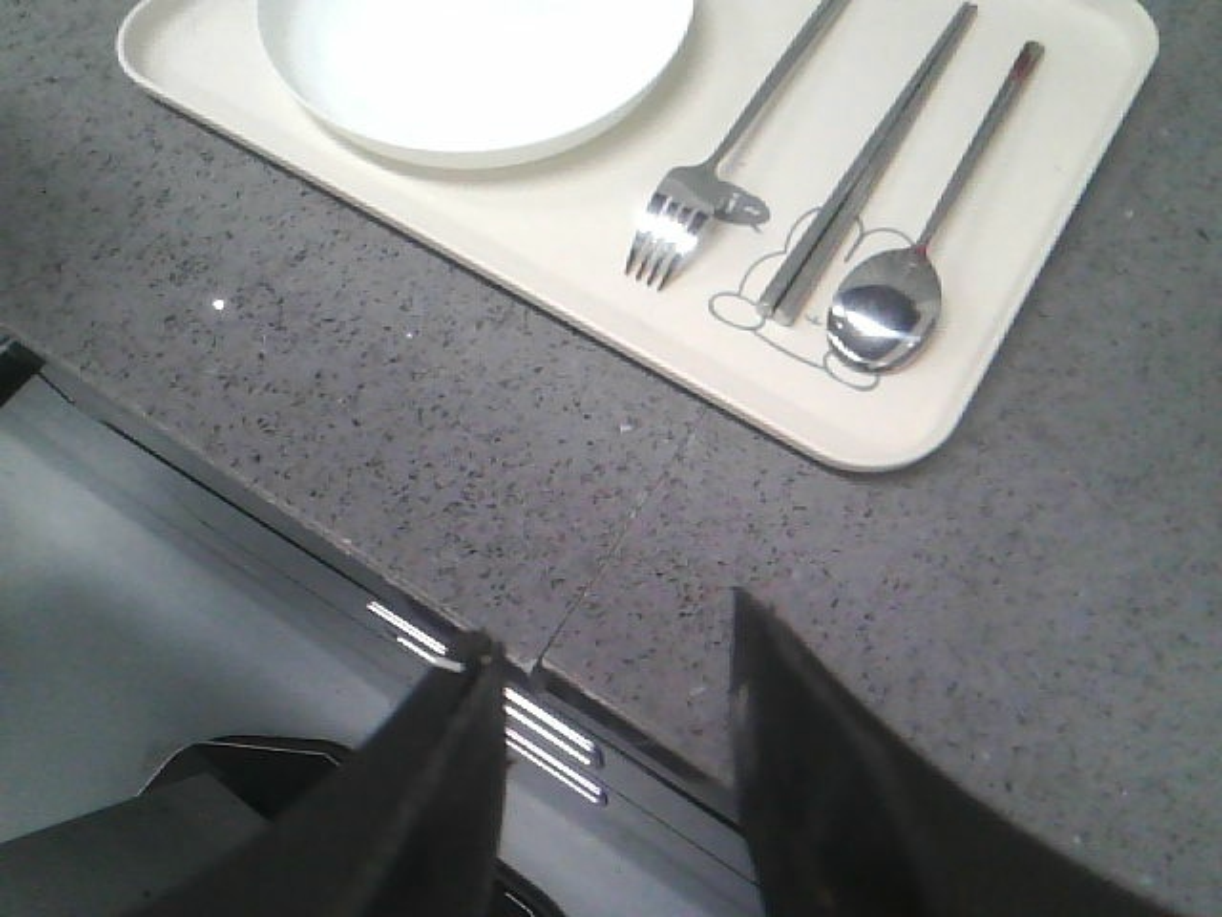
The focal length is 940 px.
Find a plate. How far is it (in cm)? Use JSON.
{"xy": [451, 85], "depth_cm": 39.2}
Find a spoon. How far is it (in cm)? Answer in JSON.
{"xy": [884, 310], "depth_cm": 33.6}
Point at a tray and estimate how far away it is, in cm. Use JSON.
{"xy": [541, 228], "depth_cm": 36.4}
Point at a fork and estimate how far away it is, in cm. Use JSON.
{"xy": [694, 195], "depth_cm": 35.3}
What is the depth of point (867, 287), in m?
0.34
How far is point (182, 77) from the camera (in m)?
0.40
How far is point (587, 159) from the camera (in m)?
0.38
